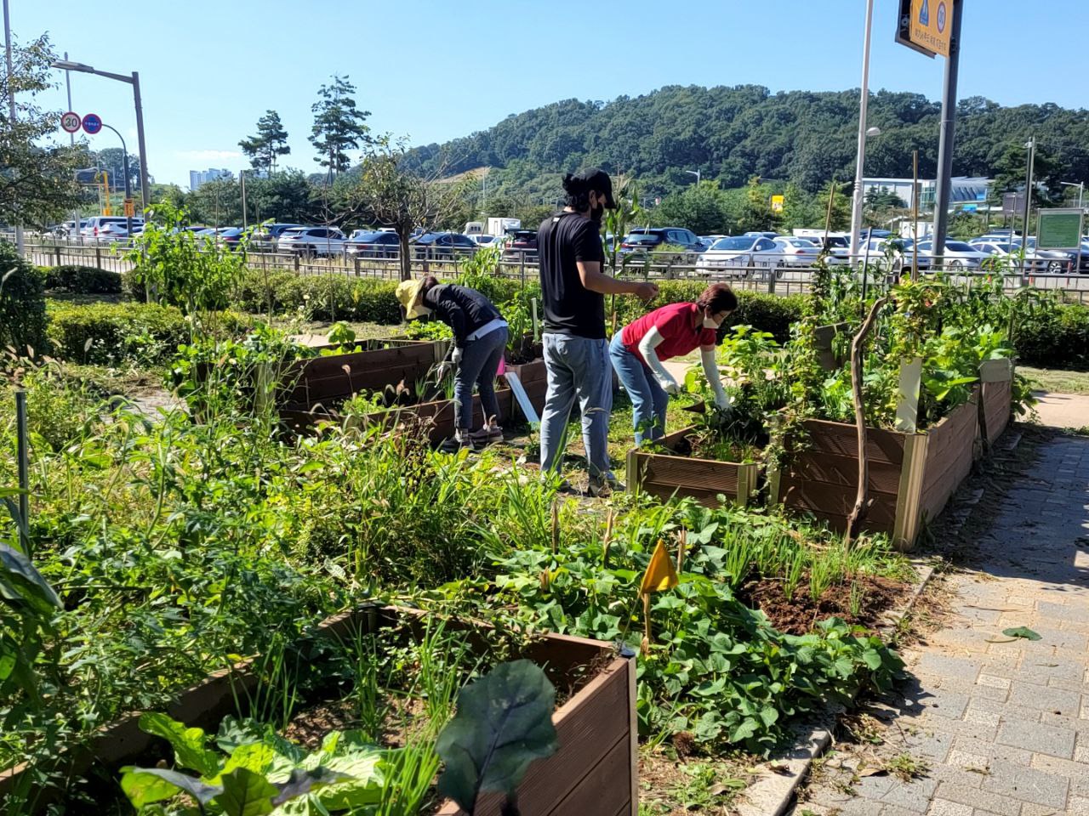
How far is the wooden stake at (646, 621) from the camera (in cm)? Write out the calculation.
Edges: (646, 593), (645, 656)
Actual span across the view ≈ 20.2 cm
Span in pixels = sqrt((646 - 645)^2 + (656 - 593)^2) = 63 px
Focal length ≈ 930 px
Distance = focal length * actual span / span in pixels = 930 * 20.2 / 63 = 298.2 cm
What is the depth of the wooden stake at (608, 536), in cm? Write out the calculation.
Edges: (611, 509), (603, 563)
Actual span across the view ≈ 19.0 cm
Span in pixels = sqrt((611 - 603)^2 + (563 - 509)^2) = 55 px
Distance = focal length * actual span / span in pixels = 930 * 19.0 / 55 = 321.3 cm
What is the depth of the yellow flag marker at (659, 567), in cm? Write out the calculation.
Edges: (662, 540), (641, 594)
Actual span across the view ≈ 15.9 cm
Span in pixels = sqrt((662 - 641)^2 + (594 - 540)^2) = 58 px
Distance = focal length * actual span / span in pixels = 930 * 15.9 / 58 = 254.9 cm
